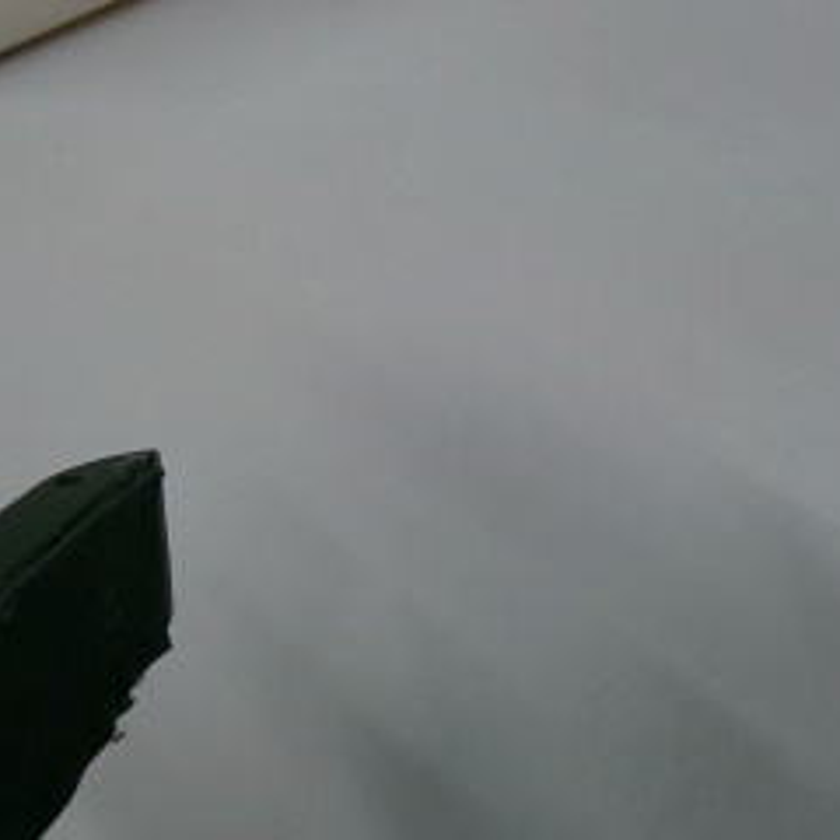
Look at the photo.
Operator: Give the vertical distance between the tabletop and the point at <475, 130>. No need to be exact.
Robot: 0 centimeters.
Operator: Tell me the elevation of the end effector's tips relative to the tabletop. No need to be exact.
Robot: 3 centimeters.
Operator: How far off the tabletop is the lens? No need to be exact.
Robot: 12 centimeters.
